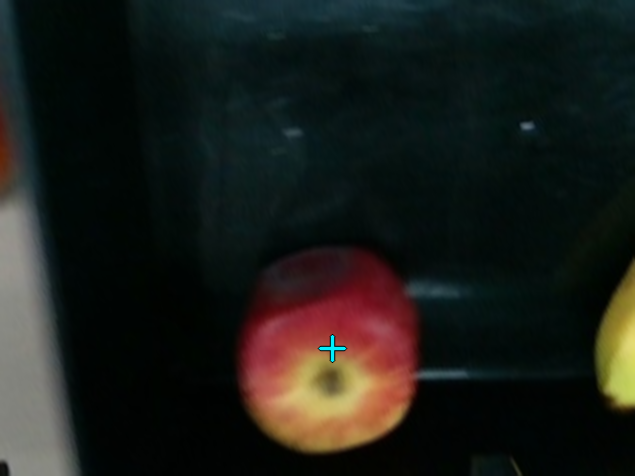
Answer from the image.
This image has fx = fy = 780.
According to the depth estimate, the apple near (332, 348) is twenty-six centimetres from the camera.
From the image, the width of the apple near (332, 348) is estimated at six centimetres.
